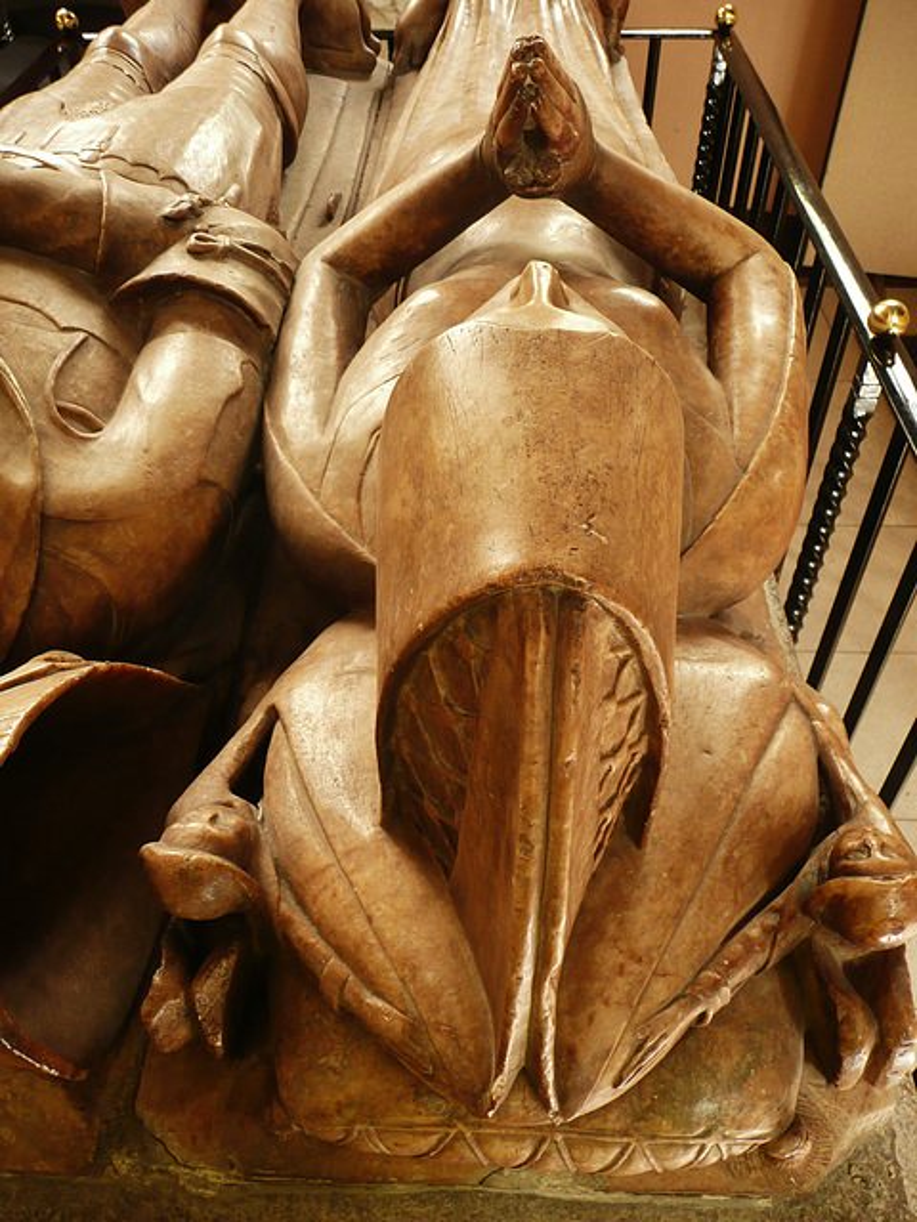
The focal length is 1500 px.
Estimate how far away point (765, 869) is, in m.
1.31
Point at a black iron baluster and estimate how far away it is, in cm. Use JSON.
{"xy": [830, 495], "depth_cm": 193.3}
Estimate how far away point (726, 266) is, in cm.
168.4
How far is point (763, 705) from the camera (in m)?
1.39
